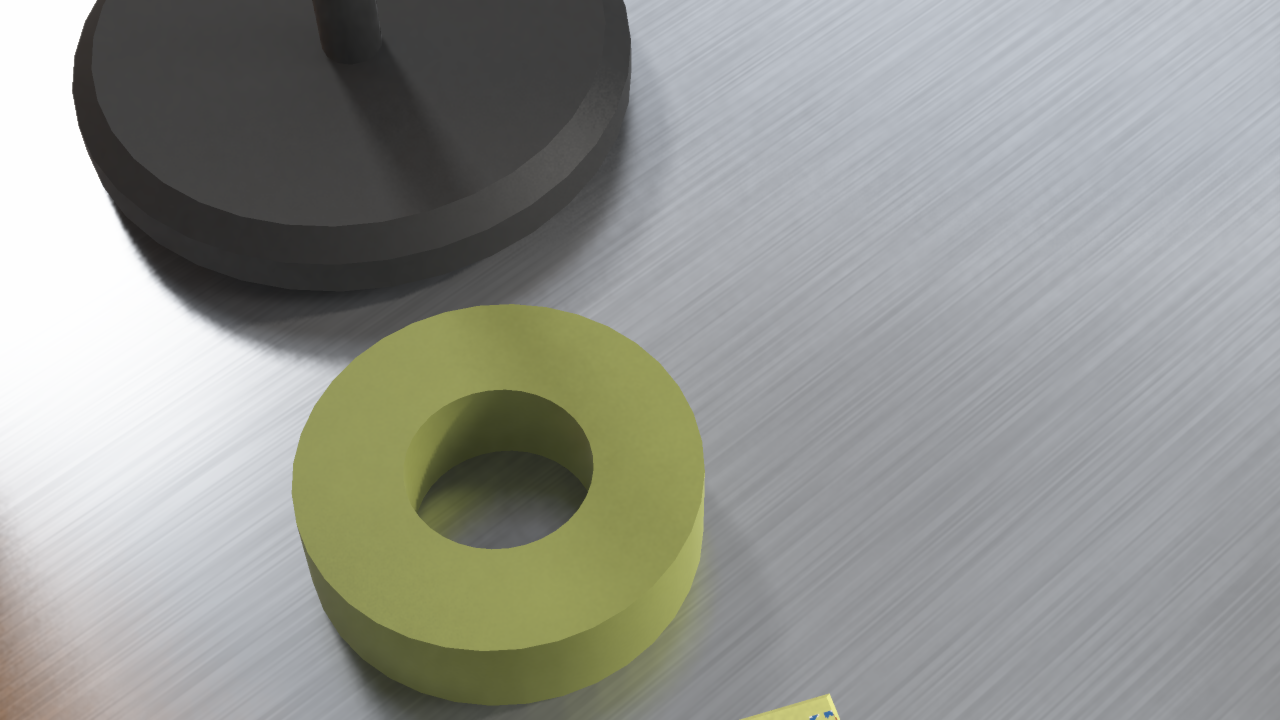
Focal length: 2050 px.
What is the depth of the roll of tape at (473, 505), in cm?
34.1
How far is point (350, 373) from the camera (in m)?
0.36
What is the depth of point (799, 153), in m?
0.41
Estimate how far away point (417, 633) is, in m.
0.33
